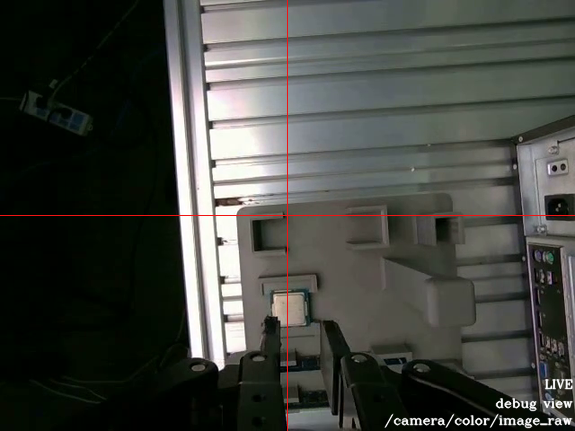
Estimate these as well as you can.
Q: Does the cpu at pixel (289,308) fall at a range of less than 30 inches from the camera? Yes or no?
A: Yes
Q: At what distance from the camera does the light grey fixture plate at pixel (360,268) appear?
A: 14.1 inches
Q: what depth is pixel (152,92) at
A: 47.5 inches
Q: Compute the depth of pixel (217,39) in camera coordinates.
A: 14.3 inches
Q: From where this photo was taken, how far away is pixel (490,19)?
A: 14.1 inches
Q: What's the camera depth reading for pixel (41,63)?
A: 47.4 inches
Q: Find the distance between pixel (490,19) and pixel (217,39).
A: 11.0 inches
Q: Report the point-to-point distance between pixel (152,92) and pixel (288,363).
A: 44.9 inches
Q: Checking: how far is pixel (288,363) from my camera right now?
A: 13.2 inches
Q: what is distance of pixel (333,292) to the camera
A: 14.1 inches
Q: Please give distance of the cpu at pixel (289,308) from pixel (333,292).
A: 1.9 inches
